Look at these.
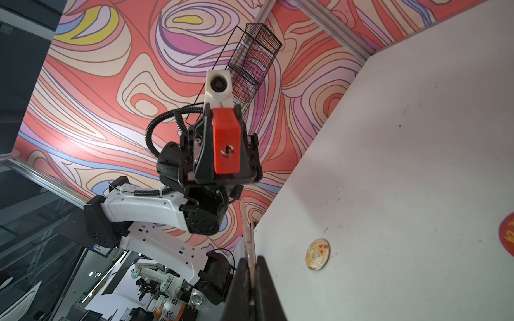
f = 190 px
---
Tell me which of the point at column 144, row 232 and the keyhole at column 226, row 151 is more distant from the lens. The point at column 144, row 232
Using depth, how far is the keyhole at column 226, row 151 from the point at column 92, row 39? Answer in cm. 81.4 centimetres
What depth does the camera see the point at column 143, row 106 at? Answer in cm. 67.4 centimetres
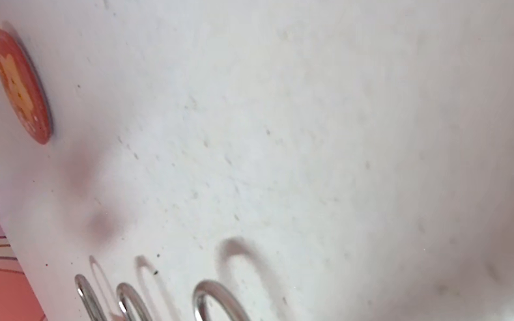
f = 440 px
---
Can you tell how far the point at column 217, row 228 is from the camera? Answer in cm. 12.2 centimetres
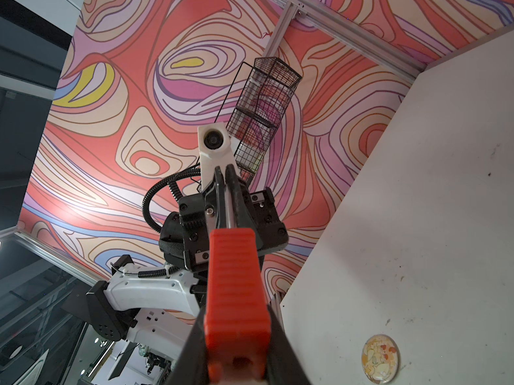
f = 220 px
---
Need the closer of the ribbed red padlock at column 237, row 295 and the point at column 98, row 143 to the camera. The ribbed red padlock at column 237, row 295
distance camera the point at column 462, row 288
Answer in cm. 28.5 centimetres
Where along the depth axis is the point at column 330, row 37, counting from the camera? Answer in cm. 64.6 centimetres
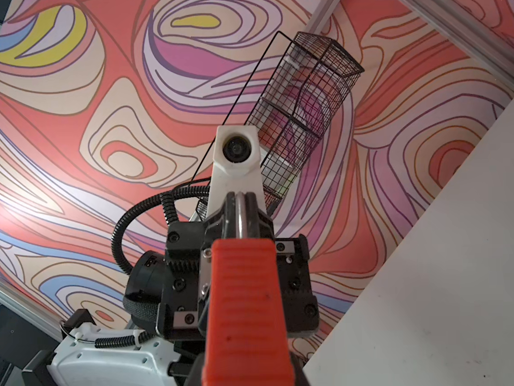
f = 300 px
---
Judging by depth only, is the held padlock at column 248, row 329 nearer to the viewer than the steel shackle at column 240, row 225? Yes
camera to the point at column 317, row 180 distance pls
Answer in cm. 67.0 centimetres
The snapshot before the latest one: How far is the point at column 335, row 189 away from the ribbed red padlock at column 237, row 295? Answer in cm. 68.9 centimetres
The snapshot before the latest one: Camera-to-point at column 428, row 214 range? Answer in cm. 37.4 centimetres
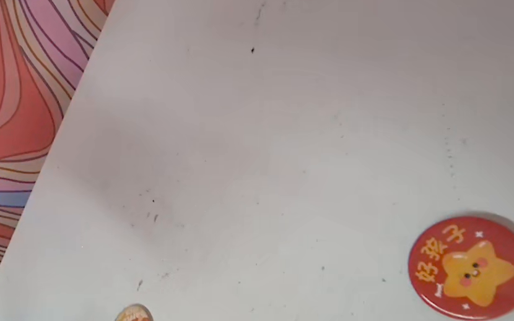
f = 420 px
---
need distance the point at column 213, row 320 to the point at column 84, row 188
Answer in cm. 26.9 centimetres
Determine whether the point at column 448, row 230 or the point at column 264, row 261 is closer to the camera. The point at column 448, row 230
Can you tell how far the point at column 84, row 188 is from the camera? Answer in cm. 50.1 centimetres
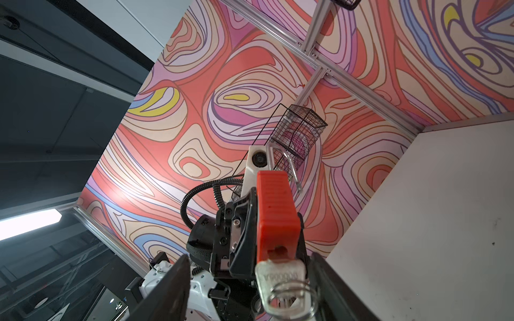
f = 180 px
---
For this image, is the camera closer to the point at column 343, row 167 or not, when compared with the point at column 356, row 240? No
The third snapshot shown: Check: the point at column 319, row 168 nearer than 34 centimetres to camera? No
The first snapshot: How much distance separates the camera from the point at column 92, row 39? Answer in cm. 61.6 centimetres
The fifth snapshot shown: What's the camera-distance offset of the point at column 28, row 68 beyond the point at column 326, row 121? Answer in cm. 27.1 centimetres
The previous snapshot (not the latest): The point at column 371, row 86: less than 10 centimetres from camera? No
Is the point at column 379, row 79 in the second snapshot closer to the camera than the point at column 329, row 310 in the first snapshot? Yes
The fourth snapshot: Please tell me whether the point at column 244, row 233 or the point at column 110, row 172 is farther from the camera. The point at column 110, row 172
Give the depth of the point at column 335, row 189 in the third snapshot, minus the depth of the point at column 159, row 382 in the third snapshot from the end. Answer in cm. 42.3 centimetres
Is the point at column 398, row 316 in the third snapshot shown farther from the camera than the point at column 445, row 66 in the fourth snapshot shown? No
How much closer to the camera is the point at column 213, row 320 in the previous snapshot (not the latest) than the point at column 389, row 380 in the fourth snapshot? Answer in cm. 12.4 centimetres
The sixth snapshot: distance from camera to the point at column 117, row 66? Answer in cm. 232.1 centimetres
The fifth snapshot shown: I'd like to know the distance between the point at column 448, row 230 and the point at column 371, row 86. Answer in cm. 10.7 centimetres
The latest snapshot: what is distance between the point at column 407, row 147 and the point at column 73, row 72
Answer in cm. 222.9 centimetres
